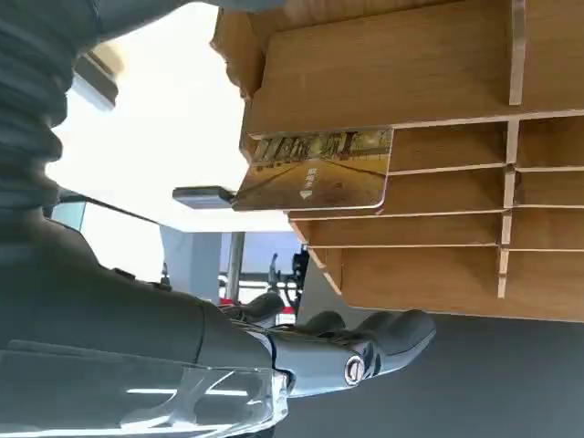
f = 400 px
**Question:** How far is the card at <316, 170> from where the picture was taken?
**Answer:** ~13.9 cm.

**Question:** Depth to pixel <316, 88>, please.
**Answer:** ~15.7 cm.

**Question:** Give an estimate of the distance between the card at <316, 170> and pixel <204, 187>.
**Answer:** ~38.2 cm.

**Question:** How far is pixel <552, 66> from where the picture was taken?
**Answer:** ~12.1 cm.

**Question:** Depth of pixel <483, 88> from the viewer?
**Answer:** ~12.9 cm.

